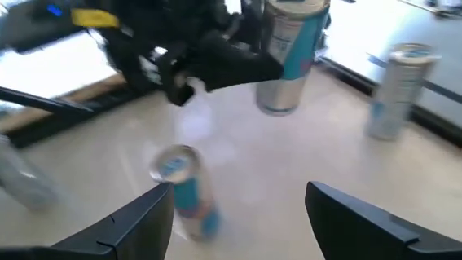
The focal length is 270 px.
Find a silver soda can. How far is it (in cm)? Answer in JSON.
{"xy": [413, 58], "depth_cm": 32.7}
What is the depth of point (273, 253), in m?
0.330
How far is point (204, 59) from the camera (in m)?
0.246
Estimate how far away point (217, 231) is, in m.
0.360
